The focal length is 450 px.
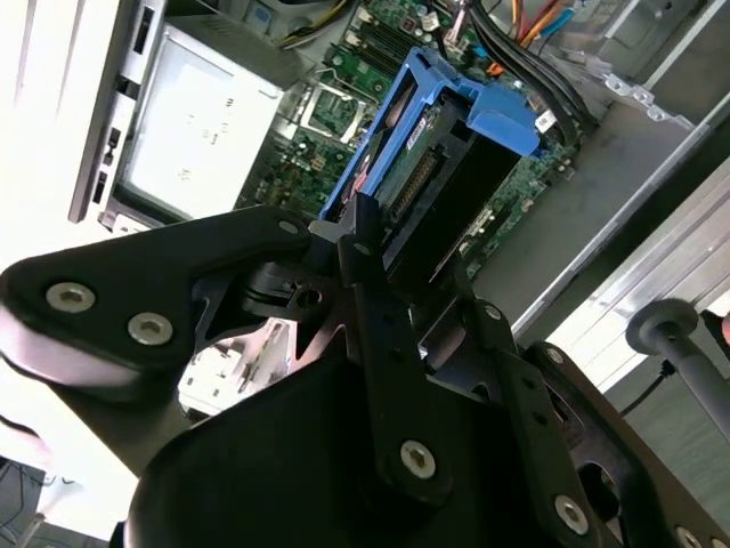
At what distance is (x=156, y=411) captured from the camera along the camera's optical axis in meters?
0.069

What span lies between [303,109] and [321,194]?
0.093 metres

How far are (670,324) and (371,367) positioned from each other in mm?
585

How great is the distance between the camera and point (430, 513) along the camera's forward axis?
0.204 feet

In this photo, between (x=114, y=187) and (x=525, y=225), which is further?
(x=525, y=225)

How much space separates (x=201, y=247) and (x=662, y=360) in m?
0.643

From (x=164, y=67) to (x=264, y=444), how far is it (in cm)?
28.5

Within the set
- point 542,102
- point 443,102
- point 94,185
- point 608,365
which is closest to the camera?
point 443,102

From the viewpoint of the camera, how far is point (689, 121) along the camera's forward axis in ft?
0.944

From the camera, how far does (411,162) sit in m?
0.139

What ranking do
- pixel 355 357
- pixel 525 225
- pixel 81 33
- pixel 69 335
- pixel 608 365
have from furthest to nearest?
pixel 608 365 → pixel 525 225 → pixel 81 33 → pixel 355 357 → pixel 69 335

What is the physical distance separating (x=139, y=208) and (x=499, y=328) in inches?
11.46

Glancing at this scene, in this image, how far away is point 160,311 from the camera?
0.235 ft

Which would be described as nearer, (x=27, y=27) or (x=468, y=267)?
(x=27, y=27)

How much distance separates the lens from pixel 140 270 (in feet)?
0.254

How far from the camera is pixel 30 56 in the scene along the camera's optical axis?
269mm

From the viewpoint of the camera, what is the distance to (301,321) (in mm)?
110

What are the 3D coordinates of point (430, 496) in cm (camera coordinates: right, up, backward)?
(0.9, -3.1, -6.1)

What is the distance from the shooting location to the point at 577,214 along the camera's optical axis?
15.24 inches

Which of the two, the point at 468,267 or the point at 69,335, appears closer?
the point at 69,335

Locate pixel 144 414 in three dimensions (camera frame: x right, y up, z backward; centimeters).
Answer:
(-3.3, -2.2, -6.8)

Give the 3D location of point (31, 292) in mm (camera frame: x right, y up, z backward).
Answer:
(-48, -3, -64)

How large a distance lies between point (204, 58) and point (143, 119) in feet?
0.197
